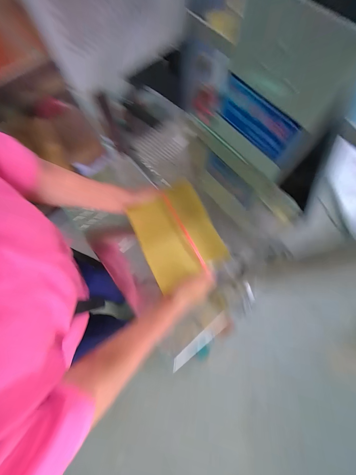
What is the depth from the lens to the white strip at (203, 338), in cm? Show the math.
Opposite edges: (172, 369), (226, 316)
Real size parallel to the image plane ≈ 18.2 cm
Size in pixels = √((226 - 172)² + (369 - 316)²) = 76 px
Focal length ≈ 190 px
Distance from the camera = focal length · real size / size in pixels = 190 · 18.2 / 76 = 45.5 cm
